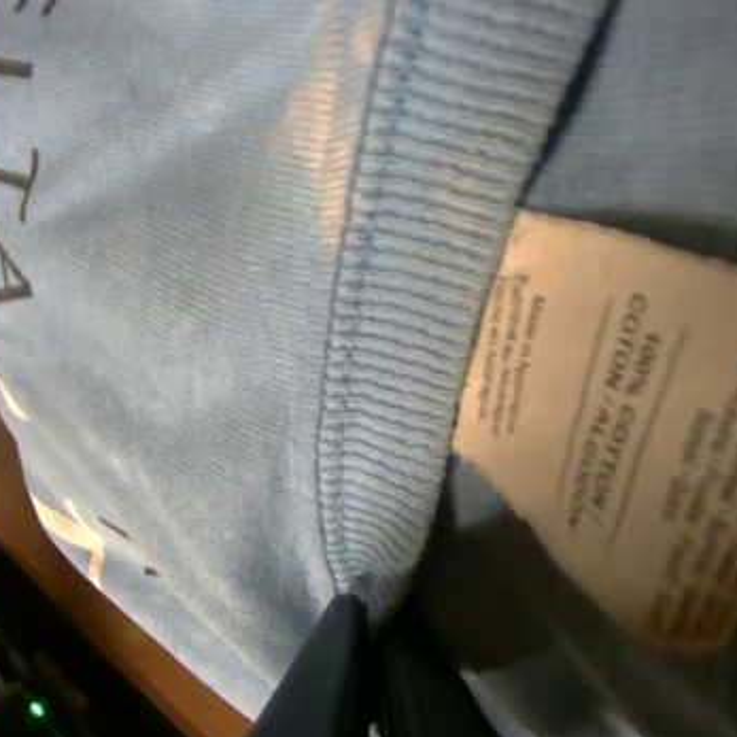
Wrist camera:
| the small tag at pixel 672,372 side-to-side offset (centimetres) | 2.4 right |
